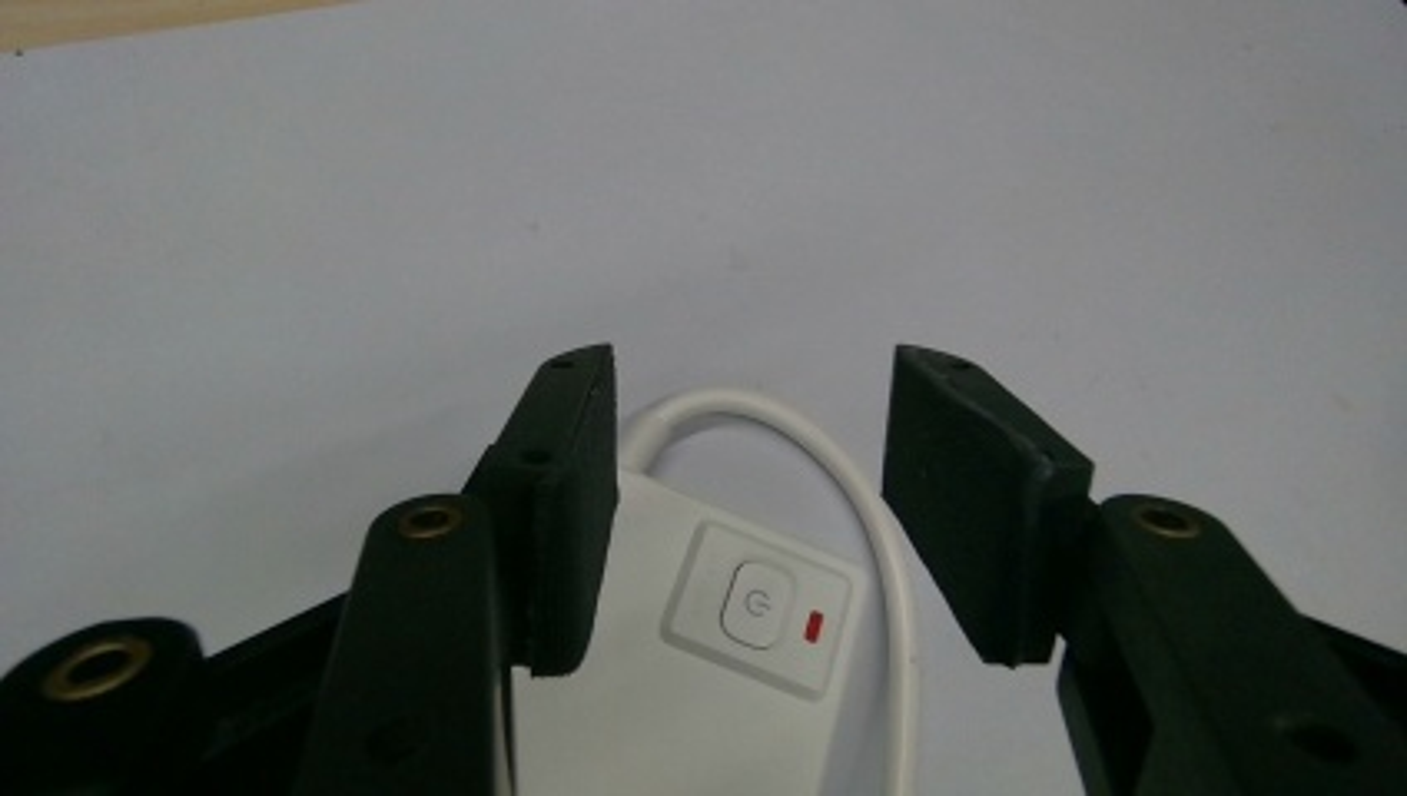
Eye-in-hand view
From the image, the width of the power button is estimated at 1.3 cm.
